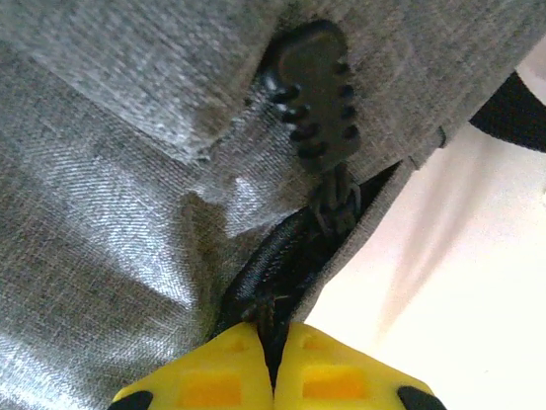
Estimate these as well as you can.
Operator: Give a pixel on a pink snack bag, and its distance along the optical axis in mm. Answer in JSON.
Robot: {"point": null, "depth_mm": null}
